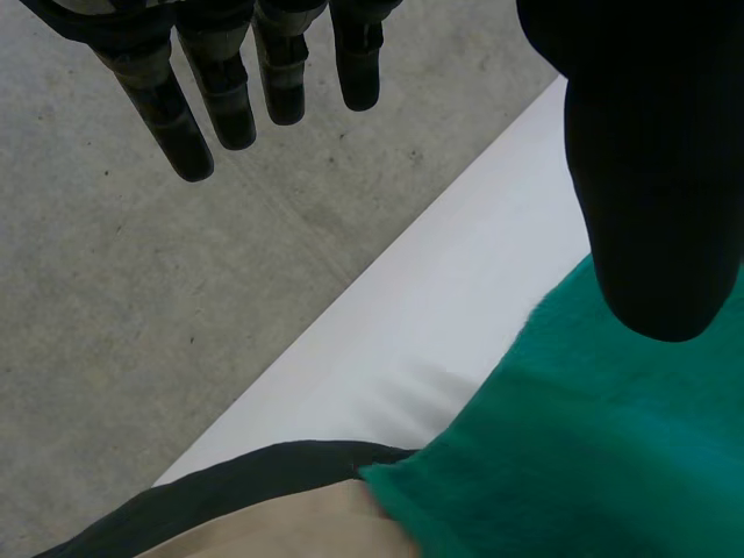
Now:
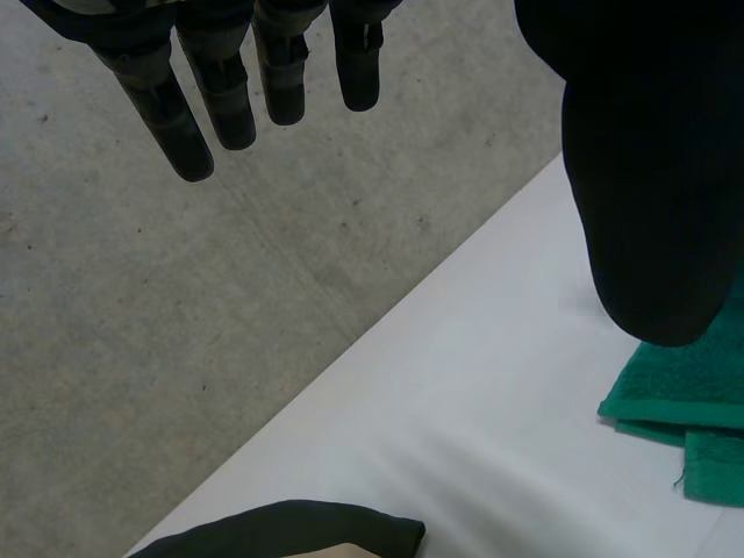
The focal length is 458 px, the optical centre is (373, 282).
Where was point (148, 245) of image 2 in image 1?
[117, 189]
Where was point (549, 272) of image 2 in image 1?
[557, 189]
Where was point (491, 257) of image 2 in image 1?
[491, 184]
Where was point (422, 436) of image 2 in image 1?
[428, 367]
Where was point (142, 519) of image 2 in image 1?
[139, 477]
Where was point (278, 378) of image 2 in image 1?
[271, 326]
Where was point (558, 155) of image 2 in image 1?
[557, 78]
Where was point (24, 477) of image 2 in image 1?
[8, 440]
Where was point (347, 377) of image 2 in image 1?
[343, 319]
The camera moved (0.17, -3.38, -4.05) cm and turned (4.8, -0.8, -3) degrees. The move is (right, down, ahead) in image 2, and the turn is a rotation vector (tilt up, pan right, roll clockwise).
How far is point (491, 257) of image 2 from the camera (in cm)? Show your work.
Same point in image 1: (491, 184)
Lens distortion: small
Without the rotation = (491, 184) rotated by (-4.8, 0.8, 3) degrees = (500, 230)
Parallax in y = 230 - 257 = -27 px
Pixels from centre = 230 - 282 = -52 px
Depth = (focal length * move down - pixels from centre * move ahead) / parallax = (458 * (-3.38) - (-52) * (-4.05)) / (-27) = (-1548.04 - 210.6) / (-27) = -1758.64 / (-27) = 65.1 cm
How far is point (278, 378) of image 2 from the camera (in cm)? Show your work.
Same point in image 1: (271, 326)
Lens distortion: small
Without the rotation = (271, 326) rotated by (-4.8, 0.8, 3) degrees = (273, 360)
Parallax in y = 360 - 378 = -18 px
Pixels from centre = 360 - 282 = 78 px
Depth = (focal length * move down - pixels from centre * move ahead) / parallax = (458 * (-3.38) - 78 * (-4.05)) / (-18) = (-1548.04 - (-315.9)) / (-18) = -1232.14 / (-18) = 68.5 cm
